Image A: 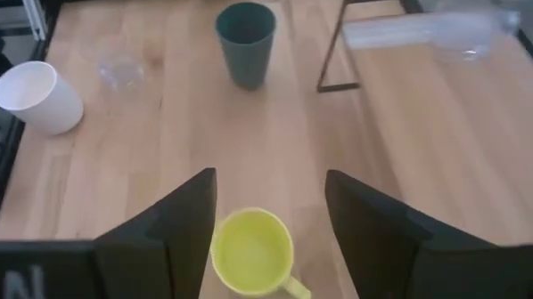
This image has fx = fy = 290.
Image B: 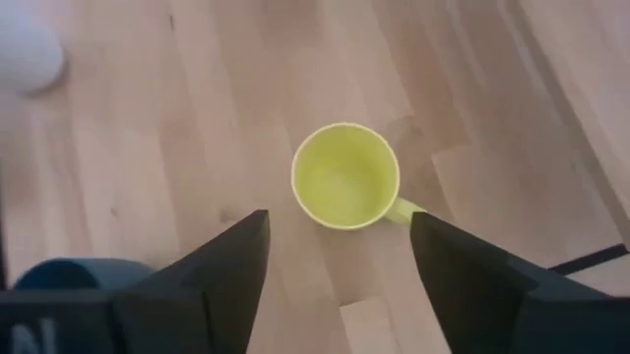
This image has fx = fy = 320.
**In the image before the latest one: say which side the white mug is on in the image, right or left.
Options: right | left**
left

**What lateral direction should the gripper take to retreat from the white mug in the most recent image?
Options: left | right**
right

